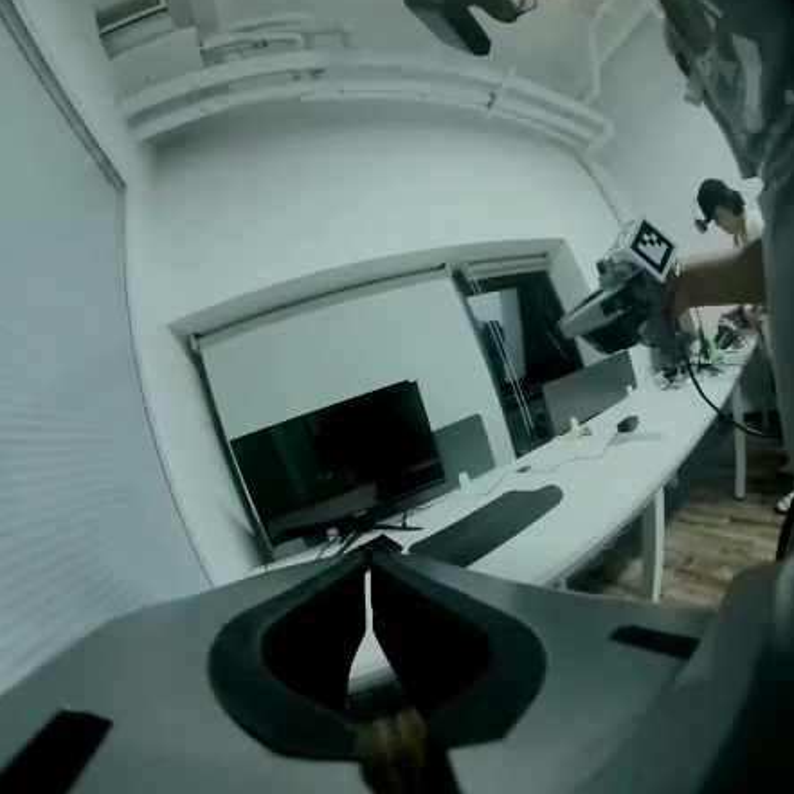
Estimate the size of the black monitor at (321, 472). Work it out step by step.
True span ≈ 61.4 cm
Edges: (251, 496), (432, 436)
Span in the image = √((432 − 251)² + (496 − 436)²) = 191 px
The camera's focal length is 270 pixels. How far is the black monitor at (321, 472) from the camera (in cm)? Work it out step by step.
Depth = focal length × true span ÷ span in the image = 270 × 61.4 ÷ 191 = 86.8 cm
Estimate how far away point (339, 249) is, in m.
1.062
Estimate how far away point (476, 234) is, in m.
1.189
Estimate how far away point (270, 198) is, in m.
1.032
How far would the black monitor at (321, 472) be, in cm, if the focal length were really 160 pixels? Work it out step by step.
Depth = focal length × true span ÷ span in the image = 160 × 61.4 ÷ 191 = 51.4 cm
